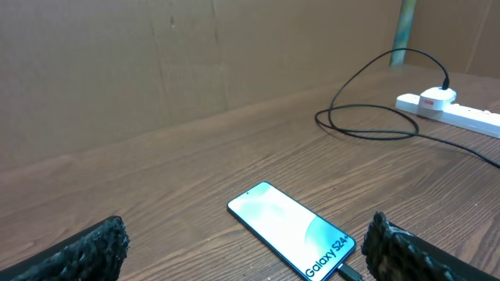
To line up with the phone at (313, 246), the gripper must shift right.
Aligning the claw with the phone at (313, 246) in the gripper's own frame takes 70 mm to the right and 155 mm down.
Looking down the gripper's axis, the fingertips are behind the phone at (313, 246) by 129 mm.
